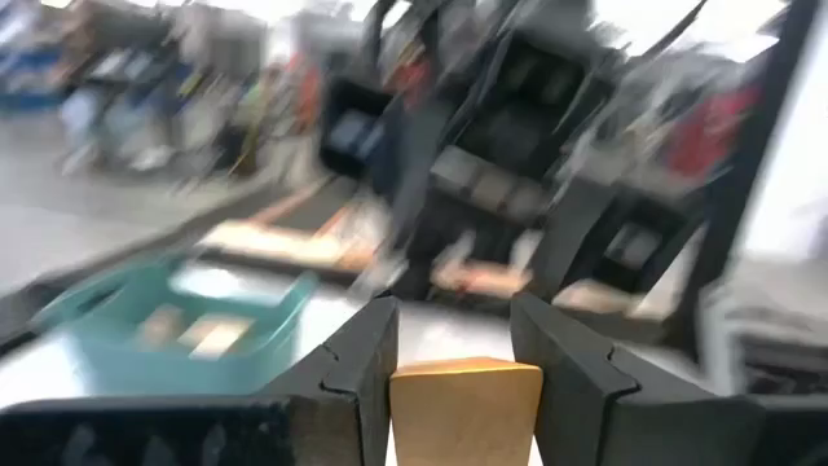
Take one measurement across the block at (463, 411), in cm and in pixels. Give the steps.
Real span ≈ 2.9 cm
Edge pixels: (391, 411), (536, 411)
Span in the image = 536 − 391 = 145 px
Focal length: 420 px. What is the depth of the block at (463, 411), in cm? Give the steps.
Depth = focal length × real span / span in the image = 420 × 2.9 / 145 = 8.4 cm
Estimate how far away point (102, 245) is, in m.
2.828
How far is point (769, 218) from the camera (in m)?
3.352
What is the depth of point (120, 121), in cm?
412.4
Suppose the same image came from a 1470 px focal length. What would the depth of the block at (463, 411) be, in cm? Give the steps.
Depth = focal length × real span / span in the image = 1470 × 2.9 / 145 = 29.4 cm
